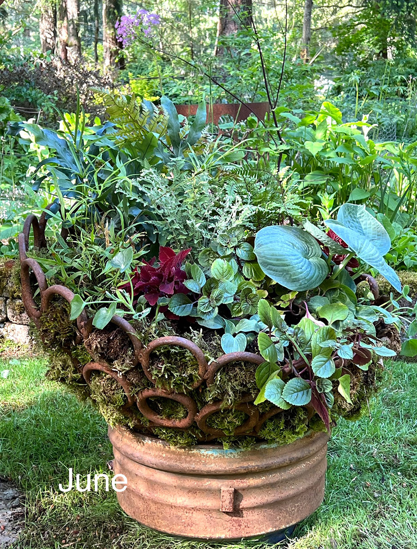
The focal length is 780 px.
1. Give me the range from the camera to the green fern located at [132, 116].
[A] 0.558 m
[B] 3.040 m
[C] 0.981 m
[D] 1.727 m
[D] 1.727 m
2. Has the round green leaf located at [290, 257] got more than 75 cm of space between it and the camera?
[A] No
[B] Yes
[B] Yes
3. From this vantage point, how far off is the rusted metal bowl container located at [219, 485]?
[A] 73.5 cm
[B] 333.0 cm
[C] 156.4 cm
[C] 156.4 cm
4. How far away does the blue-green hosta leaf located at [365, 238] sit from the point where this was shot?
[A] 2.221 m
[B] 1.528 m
[B] 1.528 m
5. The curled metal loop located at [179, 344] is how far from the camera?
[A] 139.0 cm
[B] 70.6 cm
[A] 139.0 cm
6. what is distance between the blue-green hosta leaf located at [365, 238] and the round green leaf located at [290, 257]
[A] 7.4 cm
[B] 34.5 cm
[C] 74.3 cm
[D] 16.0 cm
[D] 16.0 cm
